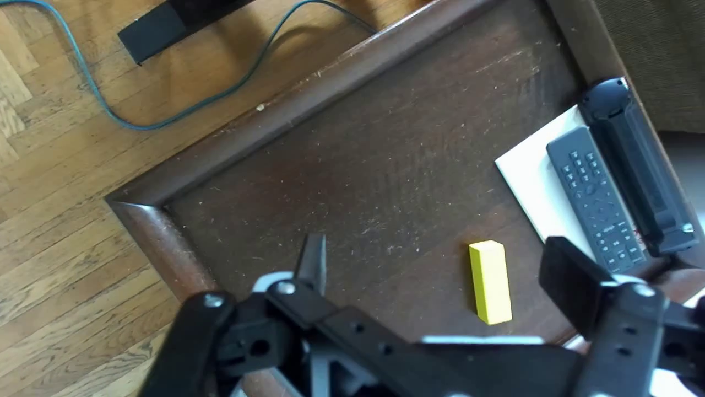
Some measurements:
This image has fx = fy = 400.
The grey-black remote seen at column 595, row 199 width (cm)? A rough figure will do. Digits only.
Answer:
5
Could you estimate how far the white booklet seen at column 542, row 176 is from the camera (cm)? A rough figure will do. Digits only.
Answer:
44
